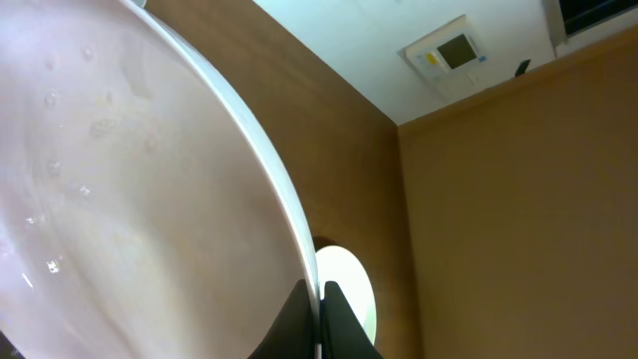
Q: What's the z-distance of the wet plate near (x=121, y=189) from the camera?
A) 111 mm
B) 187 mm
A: A
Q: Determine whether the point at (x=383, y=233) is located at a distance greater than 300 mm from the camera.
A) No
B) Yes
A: B
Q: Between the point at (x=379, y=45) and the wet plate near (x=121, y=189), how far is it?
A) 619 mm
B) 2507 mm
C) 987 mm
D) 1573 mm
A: A
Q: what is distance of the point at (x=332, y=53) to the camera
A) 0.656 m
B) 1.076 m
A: A
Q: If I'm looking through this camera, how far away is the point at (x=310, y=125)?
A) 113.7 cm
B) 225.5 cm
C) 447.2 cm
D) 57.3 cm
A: D
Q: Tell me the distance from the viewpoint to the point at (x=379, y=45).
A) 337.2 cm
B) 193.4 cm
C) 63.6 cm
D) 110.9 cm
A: C
